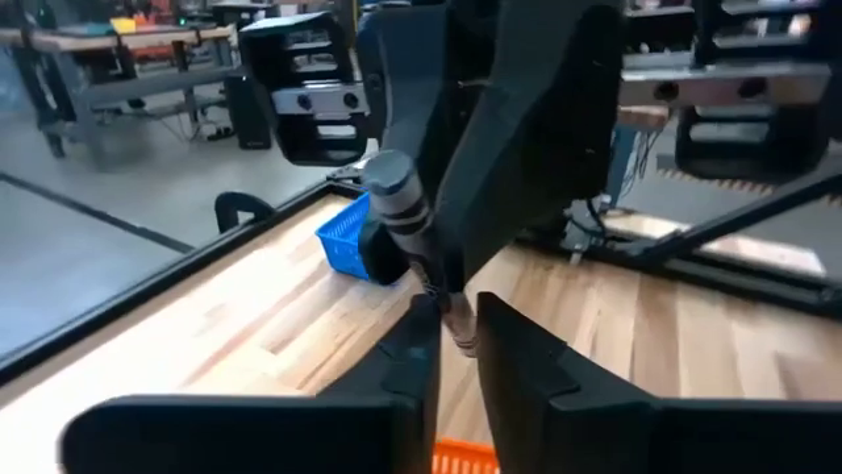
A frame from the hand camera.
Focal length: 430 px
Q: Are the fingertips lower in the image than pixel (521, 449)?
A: no
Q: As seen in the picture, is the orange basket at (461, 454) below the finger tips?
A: yes
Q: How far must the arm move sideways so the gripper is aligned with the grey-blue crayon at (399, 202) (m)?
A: 0.014 m left
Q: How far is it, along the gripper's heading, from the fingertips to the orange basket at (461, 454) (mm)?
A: 118 mm
